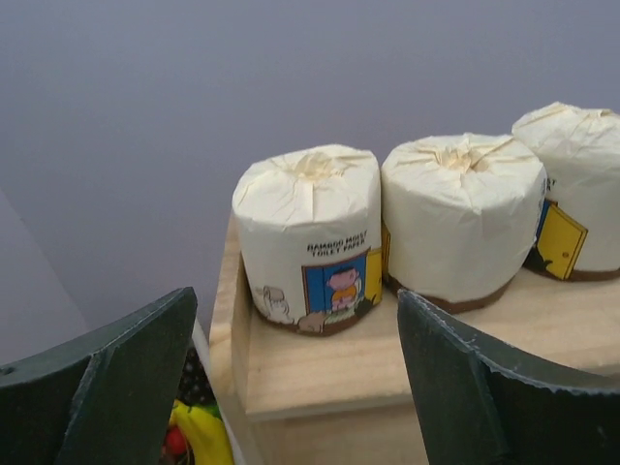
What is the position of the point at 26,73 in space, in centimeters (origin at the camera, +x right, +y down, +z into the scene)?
(-36.9, -20.7, 47.6)

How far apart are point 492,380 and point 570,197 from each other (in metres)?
0.265

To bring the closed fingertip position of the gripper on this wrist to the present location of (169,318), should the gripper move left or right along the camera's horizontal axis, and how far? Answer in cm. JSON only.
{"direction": "left", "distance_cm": 3.8}

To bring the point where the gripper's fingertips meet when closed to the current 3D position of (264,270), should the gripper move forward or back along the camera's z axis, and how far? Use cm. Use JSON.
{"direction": "forward", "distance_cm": 11.7}

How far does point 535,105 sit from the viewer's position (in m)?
0.528

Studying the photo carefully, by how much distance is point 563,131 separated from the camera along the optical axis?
27.2cm

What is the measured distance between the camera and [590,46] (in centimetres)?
48.8

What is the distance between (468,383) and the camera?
0.082 metres

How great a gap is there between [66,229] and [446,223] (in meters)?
0.609

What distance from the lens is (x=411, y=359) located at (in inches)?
4.99

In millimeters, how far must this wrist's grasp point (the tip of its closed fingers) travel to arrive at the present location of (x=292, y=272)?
111

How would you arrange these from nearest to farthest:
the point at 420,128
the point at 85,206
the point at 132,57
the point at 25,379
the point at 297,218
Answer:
1. the point at 25,379
2. the point at 297,218
3. the point at 132,57
4. the point at 420,128
5. the point at 85,206

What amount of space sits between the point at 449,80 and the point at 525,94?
11.4cm

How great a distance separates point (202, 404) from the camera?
1.926 feet

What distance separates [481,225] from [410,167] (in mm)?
67

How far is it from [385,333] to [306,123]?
33.9 centimetres

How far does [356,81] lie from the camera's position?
0.500m

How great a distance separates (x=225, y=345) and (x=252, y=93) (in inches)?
14.61

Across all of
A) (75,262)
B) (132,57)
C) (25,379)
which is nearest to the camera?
(25,379)

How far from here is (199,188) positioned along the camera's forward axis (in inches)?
22.76

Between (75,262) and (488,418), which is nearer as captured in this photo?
(488,418)

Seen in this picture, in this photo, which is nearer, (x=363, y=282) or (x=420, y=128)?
(x=363, y=282)

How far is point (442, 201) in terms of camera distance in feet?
0.794

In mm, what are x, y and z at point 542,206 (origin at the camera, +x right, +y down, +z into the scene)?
(168, -21, 279)

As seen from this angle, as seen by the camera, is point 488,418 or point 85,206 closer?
point 488,418

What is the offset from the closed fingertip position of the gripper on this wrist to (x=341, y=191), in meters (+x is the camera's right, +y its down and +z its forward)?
(0.025, -0.054, 0.105)

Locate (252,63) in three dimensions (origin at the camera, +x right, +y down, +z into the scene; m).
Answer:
(-0.082, -0.221, 0.483)
